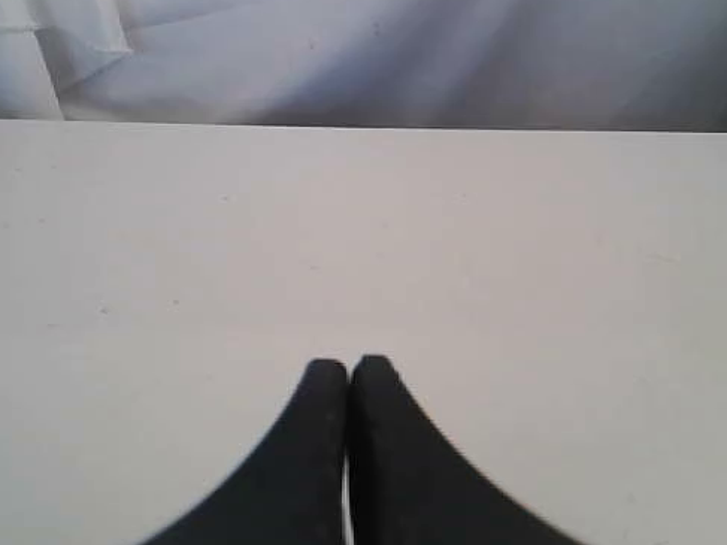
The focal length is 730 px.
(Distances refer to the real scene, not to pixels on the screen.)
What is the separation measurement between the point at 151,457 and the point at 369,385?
10.95 inches

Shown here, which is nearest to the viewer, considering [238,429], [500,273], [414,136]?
[238,429]

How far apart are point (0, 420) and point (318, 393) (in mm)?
326

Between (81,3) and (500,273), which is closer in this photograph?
(500,273)

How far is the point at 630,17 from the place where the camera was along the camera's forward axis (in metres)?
0.820

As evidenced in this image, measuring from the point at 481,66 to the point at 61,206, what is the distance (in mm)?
506

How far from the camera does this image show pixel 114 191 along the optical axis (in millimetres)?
572

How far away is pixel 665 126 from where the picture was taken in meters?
0.896

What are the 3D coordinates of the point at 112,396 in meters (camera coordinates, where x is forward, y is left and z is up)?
(0.385, 0.131, -0.065)

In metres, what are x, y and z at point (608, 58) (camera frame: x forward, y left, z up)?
(0.847, -0.281, 0.245)

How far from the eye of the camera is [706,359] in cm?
42.2

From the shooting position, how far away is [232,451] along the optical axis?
0.357 meters

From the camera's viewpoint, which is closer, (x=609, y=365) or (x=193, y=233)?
(x=609, y=365)

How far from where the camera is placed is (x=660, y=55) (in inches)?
33.34

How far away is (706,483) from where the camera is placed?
13.77 inches

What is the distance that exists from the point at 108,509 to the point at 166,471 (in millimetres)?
30

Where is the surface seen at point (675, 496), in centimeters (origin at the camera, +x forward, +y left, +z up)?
(34.4, -14.1, -10.1)

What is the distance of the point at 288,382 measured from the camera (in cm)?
39.7

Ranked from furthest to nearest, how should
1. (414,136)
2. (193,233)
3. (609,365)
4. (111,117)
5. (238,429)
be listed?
(111,117)
(414,136)
(193,233)
(609,365)
(238,429)

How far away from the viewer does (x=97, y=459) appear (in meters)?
0.351

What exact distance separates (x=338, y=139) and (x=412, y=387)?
0.328m

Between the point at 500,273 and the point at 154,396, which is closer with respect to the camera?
the point at 154,396

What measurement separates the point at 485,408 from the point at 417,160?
0.969ft
